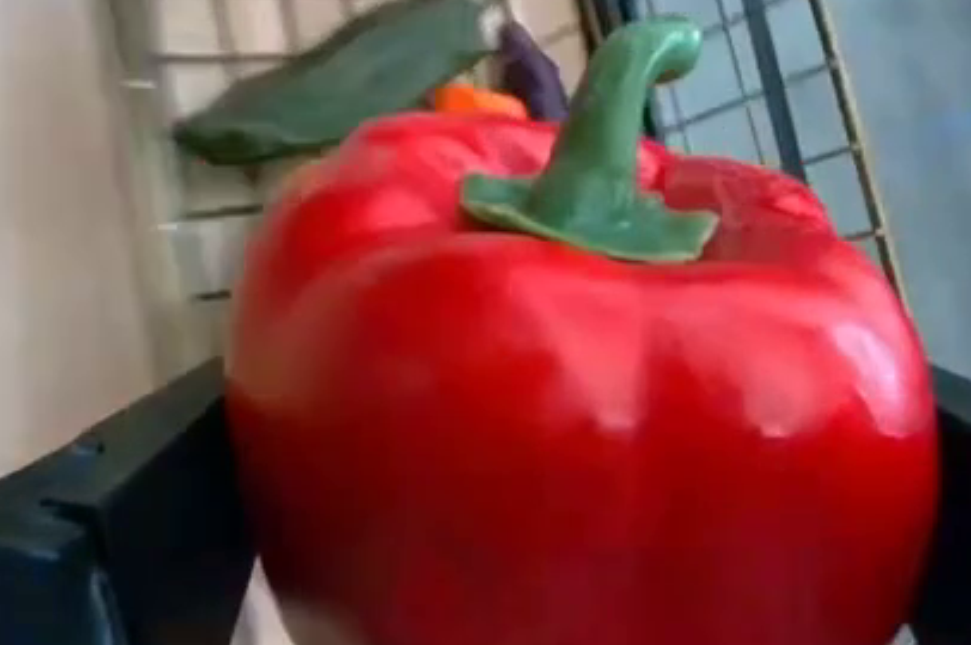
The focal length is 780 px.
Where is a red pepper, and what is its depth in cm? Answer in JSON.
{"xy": [582, 414], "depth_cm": 6.4}
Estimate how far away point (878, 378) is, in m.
0.069
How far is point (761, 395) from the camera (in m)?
0.066
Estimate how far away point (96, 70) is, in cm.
26.4
